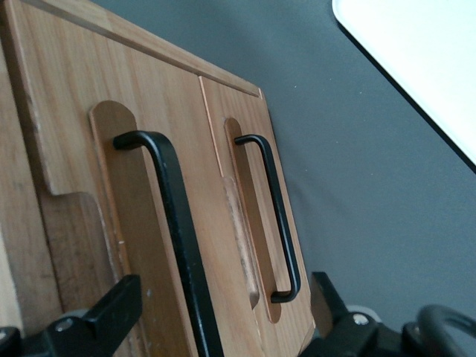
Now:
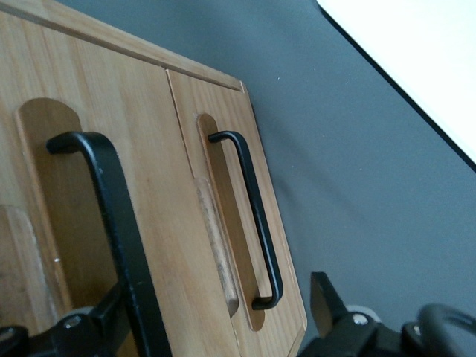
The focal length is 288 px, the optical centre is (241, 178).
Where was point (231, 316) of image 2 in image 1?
[253, 307]
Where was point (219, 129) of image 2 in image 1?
[242, 133]
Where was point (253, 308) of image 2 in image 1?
[272, 301]
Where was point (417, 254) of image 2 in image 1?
[424, 256]
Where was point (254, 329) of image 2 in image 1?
[272, 321]
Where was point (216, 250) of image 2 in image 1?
[241, 244]
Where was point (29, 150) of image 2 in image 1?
[100, 146]
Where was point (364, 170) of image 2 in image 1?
[375, 175]
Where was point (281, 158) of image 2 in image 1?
[295, 162]
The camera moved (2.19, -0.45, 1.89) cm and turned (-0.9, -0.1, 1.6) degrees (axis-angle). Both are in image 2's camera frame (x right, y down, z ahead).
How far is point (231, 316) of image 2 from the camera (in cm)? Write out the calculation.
Match in image 1: (253, 307)
Lens distortion: small
Without the rotation = (253, 307) rotated by (0.9, 0.1, -1.6) degrees = (257, 301)
Disparity in x = 257 - 231 = 26 px
Pixels from centre = 257 - 241 = 16 px
Depth = (focal length * move right - pixels from centre * move ahead) / disparity = (288 * 2.19 - 16 * 1.89) / 26 = (630.72 - 30.24) / 26 = 600.48 / 26 = 23.1 cm
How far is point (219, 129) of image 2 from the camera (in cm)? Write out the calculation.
Match in image 1: (242, 133)
Lens distortion: small
Without the rotation = (242, 133) rotated by (0.9, 0.1, -1.6) degrees = (241, 128)
Disparity in x = 241 - 219 = 22 px
Pixels from centre = 241 - 241 = 0 px
Depth = (focal length * move right - pixels from centre * move ahead) / disparity = (288 * 2.19 - 0 * 1.89) / 22 = (630.72 - 0) / 22 = 630.72 / 22 = 28.7 cm
